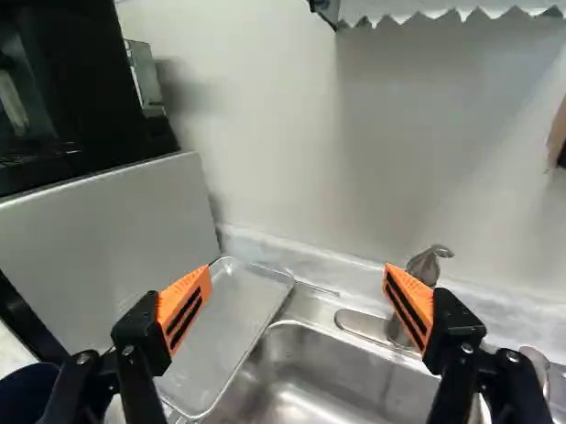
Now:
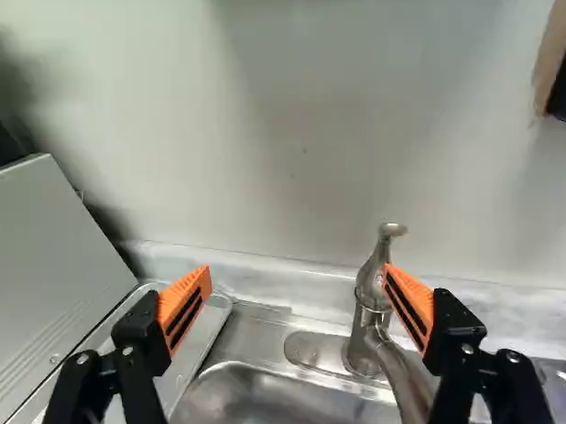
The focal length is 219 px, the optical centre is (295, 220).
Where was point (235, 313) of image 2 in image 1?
[295, 290]
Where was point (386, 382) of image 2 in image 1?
[417, 354]
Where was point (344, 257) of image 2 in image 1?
[390, 257]
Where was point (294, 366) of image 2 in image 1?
[342, 332]
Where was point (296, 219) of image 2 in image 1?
[358, 220]
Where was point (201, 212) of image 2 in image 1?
[284, 207]
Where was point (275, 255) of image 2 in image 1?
[333, 248]
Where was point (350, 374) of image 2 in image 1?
[388, 343]
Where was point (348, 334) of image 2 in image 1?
[384, 317]
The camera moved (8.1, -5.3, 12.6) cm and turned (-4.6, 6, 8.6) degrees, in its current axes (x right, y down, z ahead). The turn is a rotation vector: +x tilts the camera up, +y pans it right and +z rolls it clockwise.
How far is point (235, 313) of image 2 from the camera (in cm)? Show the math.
Match in image 1: (295, 290)
Lens distortion: small
Without the rotation = (295, 290) rotated by (4.6, -6, -8.6) degrees = (281, 272)
Disparity in x = 281 - 235 = 46 px
Pixels from centre = 281 - 295 = -14 px
Depth = (focal length · move right - pixels from centre · move ahead) / disparity = (219 · 8.1 - (-14) · 12.6) / 46 = (1773.9 - (-176.4)) / 46 = 1950.3 / 46 = 42.4 cm
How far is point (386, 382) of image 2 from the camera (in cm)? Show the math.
Match in image 1: (417, 354)
Lens distortion: small
Without the rotation = (417, 354) rotated by (4.6, -6, -8.6) degrees = (400, 309)
Disparity in y = 309 - 382 = -73 px
Pixels from centre = 309 - 220 = 89 px
Depth = (focal length · move down - pixels from centre · move ahead) / disparity = (219 · (-5.3) - 89 · 12.6) / (-73) = (-1160.7 - 1121.4) / (-73) = -2282.1 / (-73) = 31.3 cm
